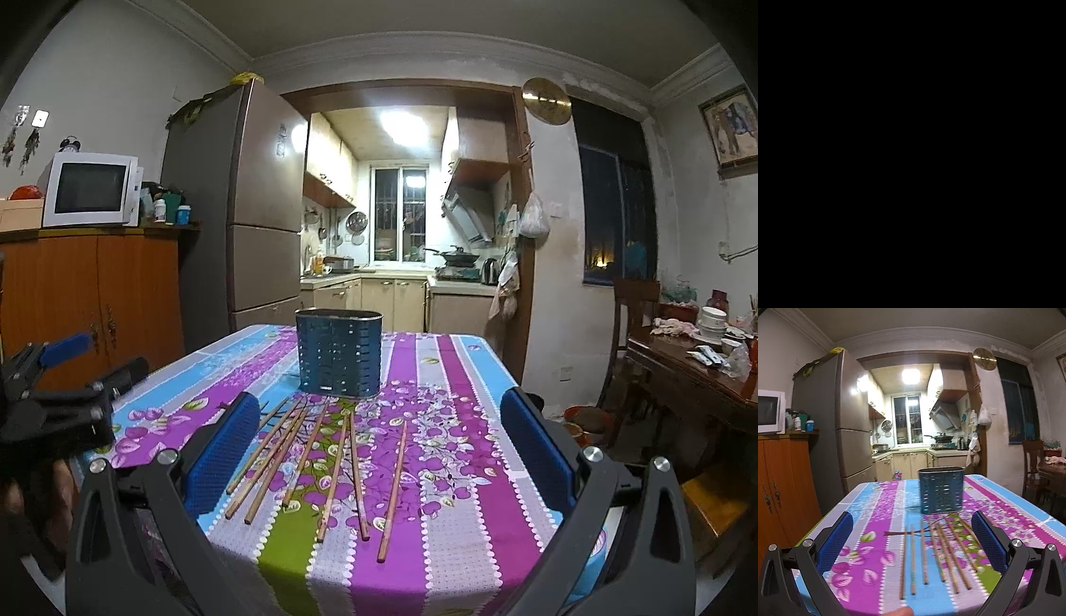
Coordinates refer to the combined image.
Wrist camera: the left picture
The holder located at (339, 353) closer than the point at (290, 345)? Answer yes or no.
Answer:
yes
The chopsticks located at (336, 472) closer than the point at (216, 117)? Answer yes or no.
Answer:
yes
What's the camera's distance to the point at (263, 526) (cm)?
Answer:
20.3 cm
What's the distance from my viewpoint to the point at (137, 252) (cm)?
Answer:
75.8 cm
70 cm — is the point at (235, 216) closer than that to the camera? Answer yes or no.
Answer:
no
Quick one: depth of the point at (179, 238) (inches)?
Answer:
41.6 in
